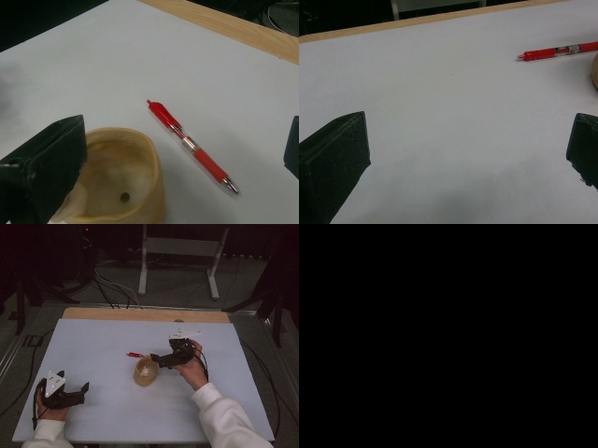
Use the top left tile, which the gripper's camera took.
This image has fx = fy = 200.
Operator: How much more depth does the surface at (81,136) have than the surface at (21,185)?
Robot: 24 mm
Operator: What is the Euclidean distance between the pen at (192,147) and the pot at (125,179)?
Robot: 77 mm
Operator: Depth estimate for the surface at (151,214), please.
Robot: 137 mm
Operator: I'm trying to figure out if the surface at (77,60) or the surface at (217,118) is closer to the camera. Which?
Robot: the surface at (217,118)
